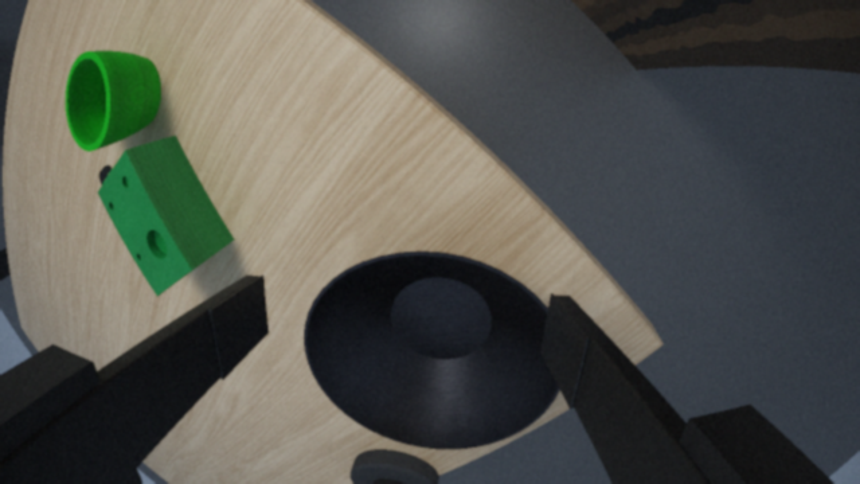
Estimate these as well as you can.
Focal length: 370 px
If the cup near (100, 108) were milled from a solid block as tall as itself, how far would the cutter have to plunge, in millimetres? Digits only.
50
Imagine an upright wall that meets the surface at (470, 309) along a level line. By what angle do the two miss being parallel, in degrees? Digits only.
90
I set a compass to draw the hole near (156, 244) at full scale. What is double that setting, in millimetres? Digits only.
21
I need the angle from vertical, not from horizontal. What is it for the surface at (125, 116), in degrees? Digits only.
3
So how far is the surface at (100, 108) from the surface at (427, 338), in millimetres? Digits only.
306
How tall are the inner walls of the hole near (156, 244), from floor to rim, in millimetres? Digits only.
8
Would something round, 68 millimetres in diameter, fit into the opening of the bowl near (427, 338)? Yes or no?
Yes
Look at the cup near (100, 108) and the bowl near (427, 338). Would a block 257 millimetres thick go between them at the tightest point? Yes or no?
No
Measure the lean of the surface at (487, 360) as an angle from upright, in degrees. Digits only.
44
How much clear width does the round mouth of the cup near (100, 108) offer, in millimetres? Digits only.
59
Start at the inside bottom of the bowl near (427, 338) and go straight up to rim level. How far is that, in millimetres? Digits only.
50
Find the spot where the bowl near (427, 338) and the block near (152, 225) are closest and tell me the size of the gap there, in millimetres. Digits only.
82
